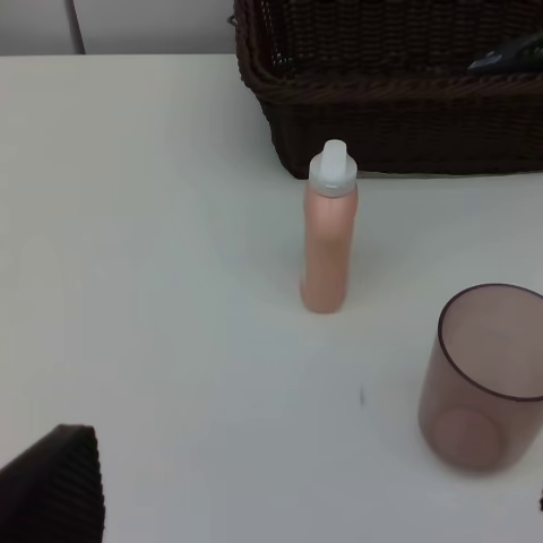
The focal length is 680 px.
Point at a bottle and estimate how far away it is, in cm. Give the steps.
Position in the image: (329, 233)
Edges: (305, 223), (352, 229)
Size in the image = √((352 - 305)² + (229 - 223)²) = 47 px
Physical size ≈ 2.9 cm
Distance = focal length · physical size / size in the image = 680 · 2.9 / 47 = 42.0 cm
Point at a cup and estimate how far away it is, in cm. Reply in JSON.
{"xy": [499, 377], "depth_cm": 40.1}
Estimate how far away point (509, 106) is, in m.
0.493
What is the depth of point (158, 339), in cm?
45.2
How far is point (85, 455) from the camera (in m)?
0.114
